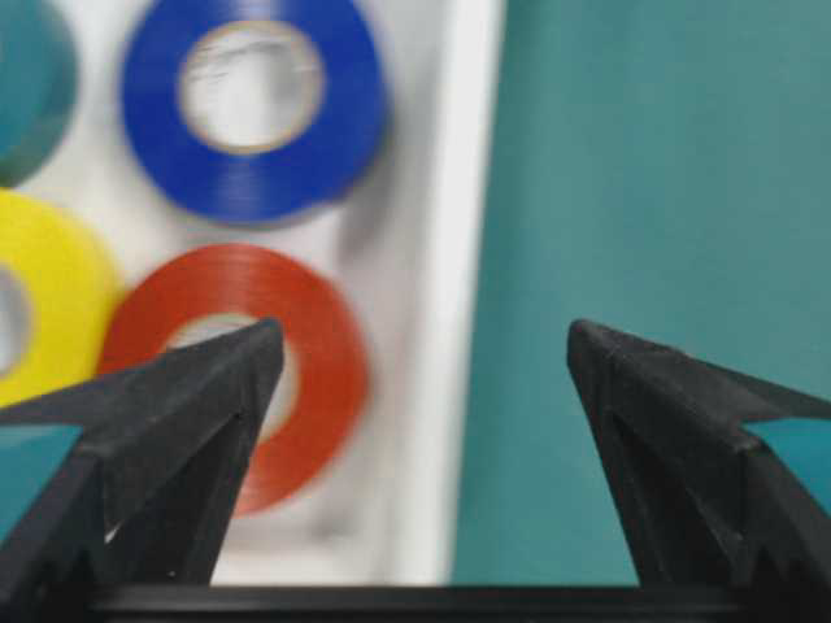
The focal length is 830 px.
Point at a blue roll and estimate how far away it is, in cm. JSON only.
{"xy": [229, 184], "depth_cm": 22.5}
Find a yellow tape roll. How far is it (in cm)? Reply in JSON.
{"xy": [53, 258], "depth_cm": 22.8}
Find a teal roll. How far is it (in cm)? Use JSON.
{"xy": [39, 70], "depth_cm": 23.0}
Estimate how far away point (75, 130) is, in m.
0.247
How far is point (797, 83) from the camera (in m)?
0.230
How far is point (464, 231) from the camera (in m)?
0.195
